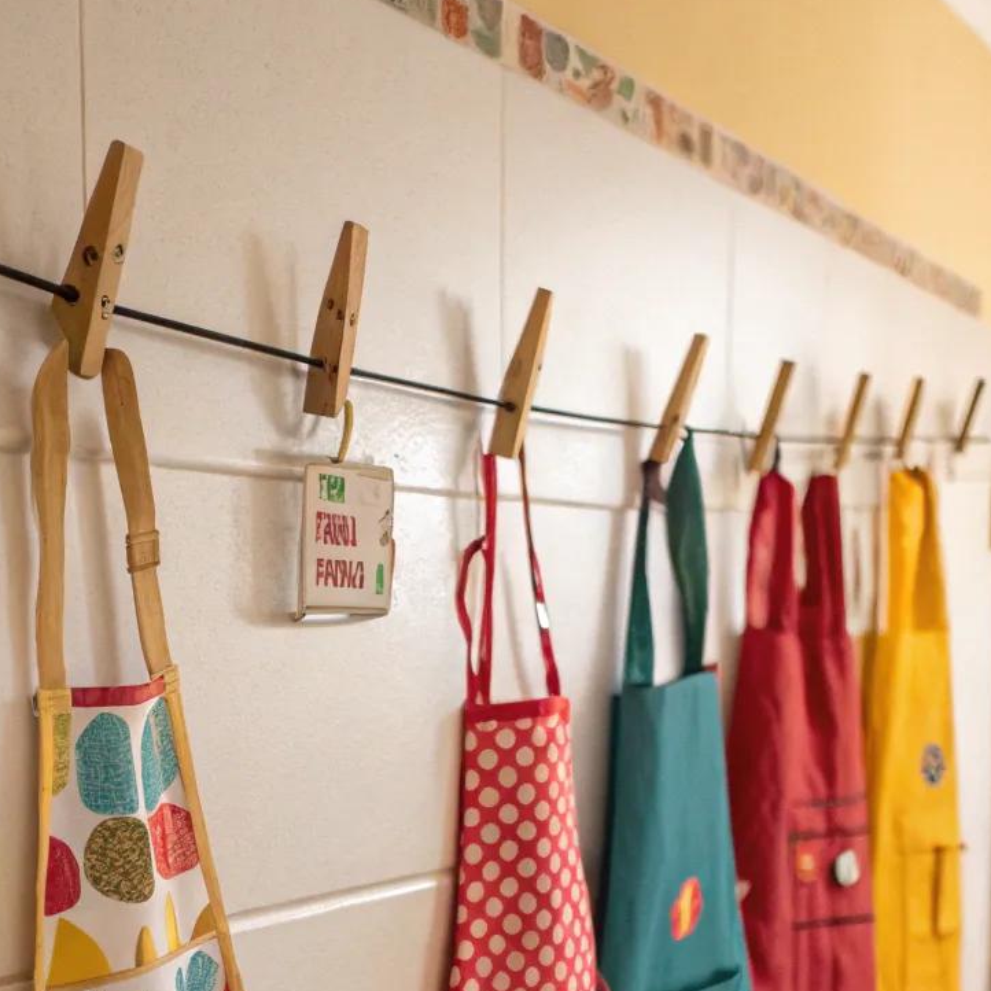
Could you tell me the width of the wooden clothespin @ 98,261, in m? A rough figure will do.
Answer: 0.02 m or so.
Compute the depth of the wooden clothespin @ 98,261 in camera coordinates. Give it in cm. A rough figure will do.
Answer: The camera is 100 cm from the wooden clothespin @ 98,261.
